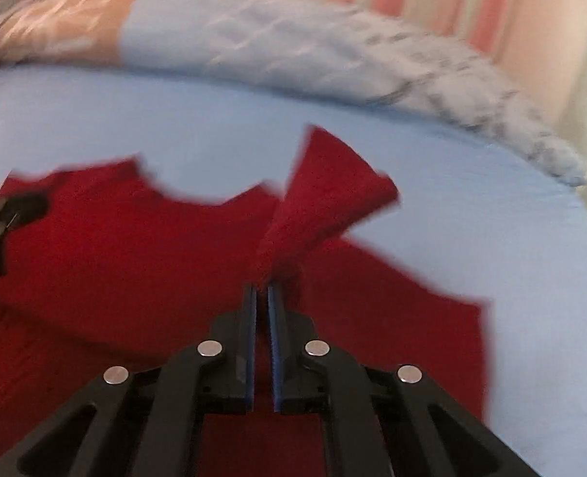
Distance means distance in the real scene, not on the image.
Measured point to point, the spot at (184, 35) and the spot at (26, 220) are 49.0 centimetres apart.
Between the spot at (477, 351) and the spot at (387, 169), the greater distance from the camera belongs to the spot at (387, 169).
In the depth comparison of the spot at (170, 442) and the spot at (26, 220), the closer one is the spot at (170, 442).
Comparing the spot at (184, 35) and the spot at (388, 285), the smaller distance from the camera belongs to the spot at (388, 285).
